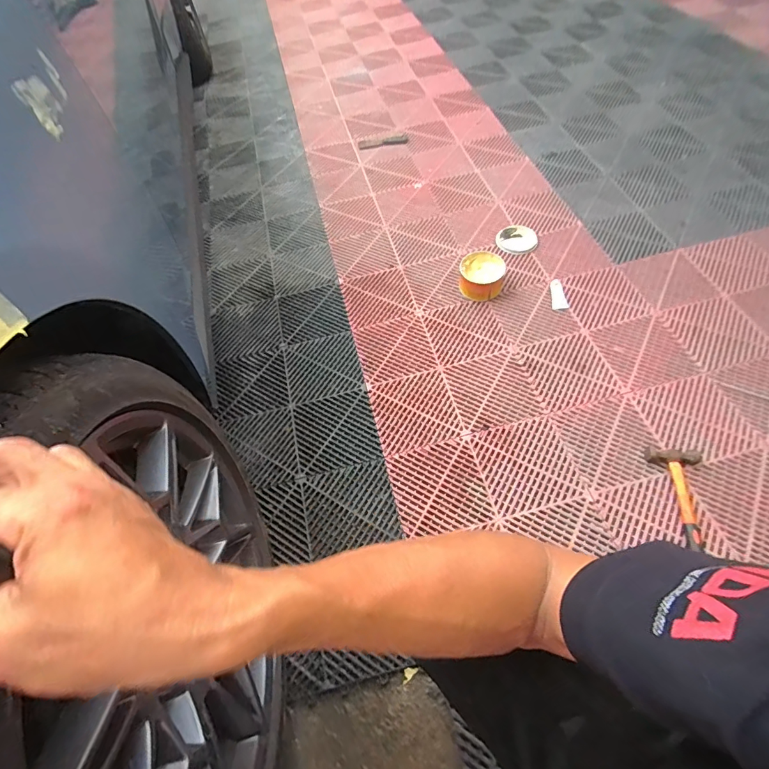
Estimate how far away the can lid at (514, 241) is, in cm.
127.8
